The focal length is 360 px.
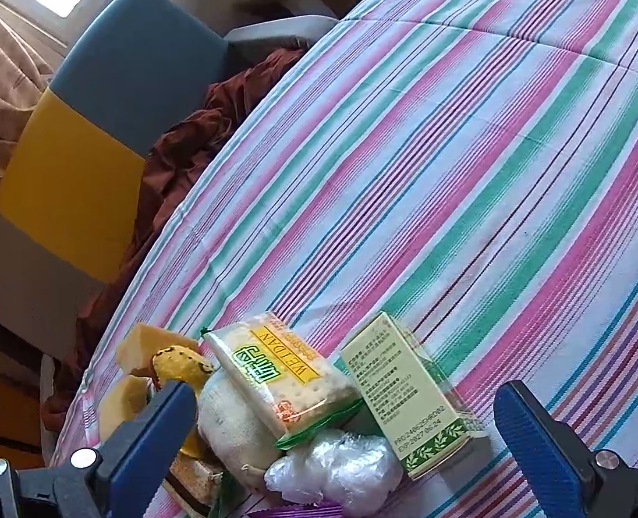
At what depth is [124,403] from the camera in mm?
289

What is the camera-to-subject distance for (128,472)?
6.4cm

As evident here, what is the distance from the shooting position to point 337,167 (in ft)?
0.912

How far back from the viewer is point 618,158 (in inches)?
5.38

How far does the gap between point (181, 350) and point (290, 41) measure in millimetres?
537

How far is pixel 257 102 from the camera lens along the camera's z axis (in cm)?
54.7

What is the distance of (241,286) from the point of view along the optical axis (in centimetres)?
29.2

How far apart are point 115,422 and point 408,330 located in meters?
0.293

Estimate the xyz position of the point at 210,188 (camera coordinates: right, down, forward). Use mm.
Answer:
(-129, -83, 406)

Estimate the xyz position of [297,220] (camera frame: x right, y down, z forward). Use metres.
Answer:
(-0.017, -0.030, 0.281)

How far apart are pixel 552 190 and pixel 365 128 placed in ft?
0.529

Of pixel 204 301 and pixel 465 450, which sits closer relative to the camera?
pixel 465 450

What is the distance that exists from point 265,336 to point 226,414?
2.04 inches

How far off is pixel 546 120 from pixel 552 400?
162 millimetres

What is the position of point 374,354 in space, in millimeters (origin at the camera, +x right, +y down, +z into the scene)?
(24, 42, 152)

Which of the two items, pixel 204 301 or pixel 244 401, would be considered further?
pixel 204 301

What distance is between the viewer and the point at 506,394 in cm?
9.6

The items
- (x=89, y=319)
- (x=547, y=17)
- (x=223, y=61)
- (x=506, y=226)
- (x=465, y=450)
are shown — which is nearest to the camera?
(x=465, y=450)

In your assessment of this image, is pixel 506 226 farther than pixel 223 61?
No

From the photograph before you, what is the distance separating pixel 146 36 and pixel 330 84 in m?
0.705

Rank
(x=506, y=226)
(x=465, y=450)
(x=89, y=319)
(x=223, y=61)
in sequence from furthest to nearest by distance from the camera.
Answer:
(x=223, y=61) → (x=89, y=319) → (x=506, y=226) → (x=465, y=450)

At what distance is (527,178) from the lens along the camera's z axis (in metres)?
0.171

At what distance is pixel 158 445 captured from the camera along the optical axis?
80mm
